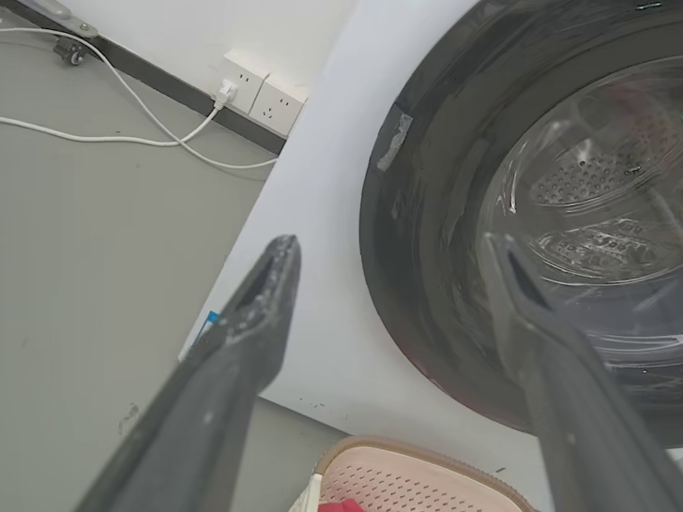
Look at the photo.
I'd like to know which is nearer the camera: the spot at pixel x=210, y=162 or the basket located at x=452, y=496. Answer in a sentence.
In the depth comparison of the spot at pixel x=210, y=162 and the basket located at x=452, y=496, the closer one is the basket located at x=452, y=496.

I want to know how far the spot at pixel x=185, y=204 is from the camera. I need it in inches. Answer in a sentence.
Measured from the camera, the spot at pixel x=185, y=204 is 34.6in away.

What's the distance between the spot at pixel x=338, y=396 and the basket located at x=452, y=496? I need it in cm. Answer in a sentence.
From the spot at pixel x=338, y=396 to the basket located at x=452, y=496 it is 18.4cm.

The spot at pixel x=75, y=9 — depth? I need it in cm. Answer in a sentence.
The camera sees the spot at pixel x=75, y=9 at a depth of 100.1cm.

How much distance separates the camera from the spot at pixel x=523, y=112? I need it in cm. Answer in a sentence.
The distance from the camera to the spot at pixel x=523, y=112 is 31.5cm.

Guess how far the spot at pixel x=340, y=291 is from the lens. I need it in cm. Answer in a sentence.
The range from the camera to the spot at pixel x=340, y=291 is 48.0cm.

